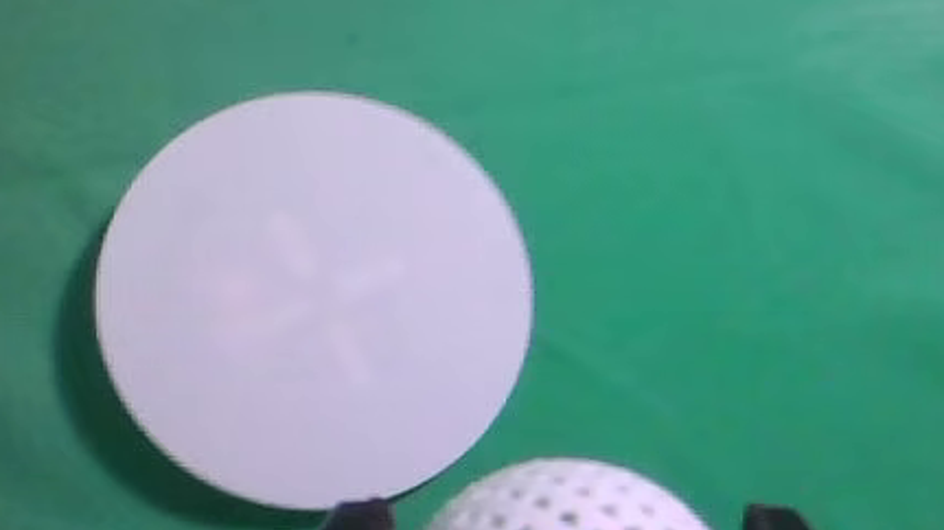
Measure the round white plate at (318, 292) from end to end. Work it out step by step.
True span ≈ 12.0 cm
Edges: (95, 300), (531, 300)
Span in the image = 531 − 95 = 436 px
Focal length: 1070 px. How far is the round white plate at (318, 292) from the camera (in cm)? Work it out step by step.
Distance from the camera = focal length × true span / span in the image = 1070 × 12.0 / 436 = 29.4 cm
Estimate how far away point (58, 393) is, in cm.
30.8
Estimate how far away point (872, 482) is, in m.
0.301
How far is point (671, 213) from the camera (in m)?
0.309
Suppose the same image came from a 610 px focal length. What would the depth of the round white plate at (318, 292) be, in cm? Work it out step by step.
Distance from the camera = focal length × true span / span in the image = 610 × 12.0 / 436 = 16.8 cm
